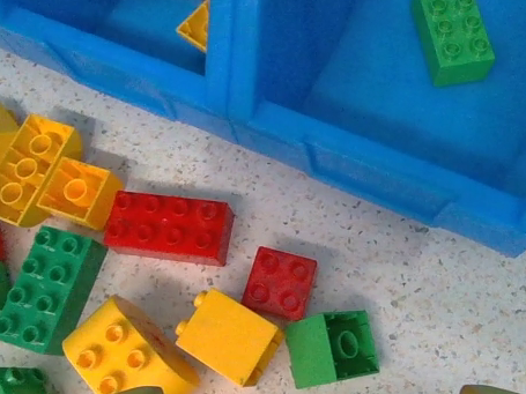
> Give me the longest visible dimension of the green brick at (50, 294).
Around 0.063 m.
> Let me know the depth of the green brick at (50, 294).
Around 0.233 m.
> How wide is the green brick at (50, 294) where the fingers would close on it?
Around 0.036 m.
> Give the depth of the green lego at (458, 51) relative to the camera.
Around 0.251 m.
